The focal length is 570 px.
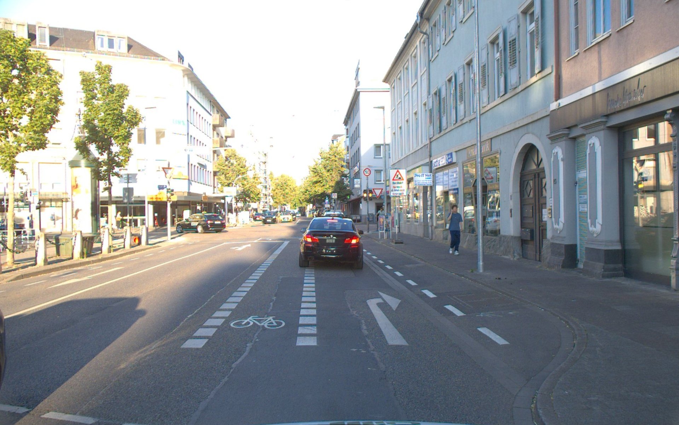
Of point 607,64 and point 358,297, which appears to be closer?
point 358,297

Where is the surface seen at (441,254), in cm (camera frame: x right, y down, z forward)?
(341, 153, 2029)

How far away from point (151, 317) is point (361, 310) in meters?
3.33

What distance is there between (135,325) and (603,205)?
31.3 ft

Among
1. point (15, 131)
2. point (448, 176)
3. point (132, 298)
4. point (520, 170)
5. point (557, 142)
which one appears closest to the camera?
point (132, 298)

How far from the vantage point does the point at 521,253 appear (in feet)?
57.8

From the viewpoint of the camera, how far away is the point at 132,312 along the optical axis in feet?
30.3

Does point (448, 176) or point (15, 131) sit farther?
point (448, 176)

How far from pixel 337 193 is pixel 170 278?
56421mm

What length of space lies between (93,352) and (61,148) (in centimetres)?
5430

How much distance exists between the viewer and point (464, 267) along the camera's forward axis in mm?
15656

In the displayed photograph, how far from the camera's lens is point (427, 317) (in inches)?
352

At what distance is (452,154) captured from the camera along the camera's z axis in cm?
2463

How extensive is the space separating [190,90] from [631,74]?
5969cm

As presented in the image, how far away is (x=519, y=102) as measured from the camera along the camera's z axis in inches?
667

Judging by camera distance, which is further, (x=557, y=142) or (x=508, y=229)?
(x=508, y=229)

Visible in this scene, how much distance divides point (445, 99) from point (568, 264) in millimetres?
13594

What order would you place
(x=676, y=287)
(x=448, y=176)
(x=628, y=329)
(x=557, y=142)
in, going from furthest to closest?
1. (x=448, y=176)
2. (x=557, y=142)
3. (x=676, y=287)
4. (x=628, y=329)

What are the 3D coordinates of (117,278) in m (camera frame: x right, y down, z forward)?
(-6.04, 1.76, 15.15)

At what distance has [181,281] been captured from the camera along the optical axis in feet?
43.4

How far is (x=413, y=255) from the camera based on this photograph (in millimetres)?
20662

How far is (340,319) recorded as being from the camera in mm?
8627

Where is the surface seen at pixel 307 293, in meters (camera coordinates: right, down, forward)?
(-0.75, 1.62, 11.50)
